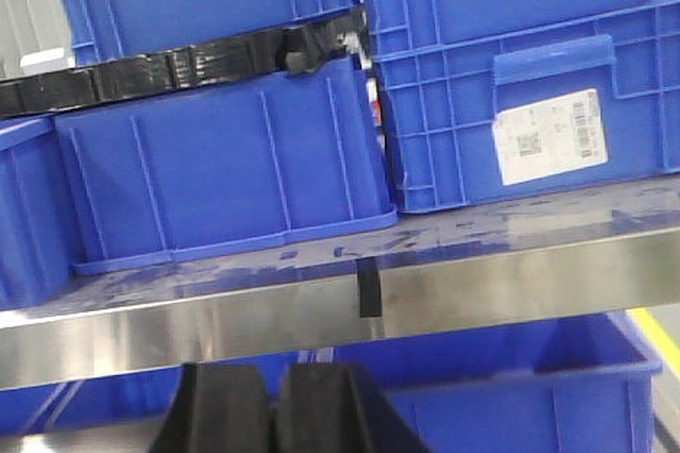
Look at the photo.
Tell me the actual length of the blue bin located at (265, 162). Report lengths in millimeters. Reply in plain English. Maybe 305 mm.
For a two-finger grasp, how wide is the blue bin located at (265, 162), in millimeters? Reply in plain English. Something like 162 mm.
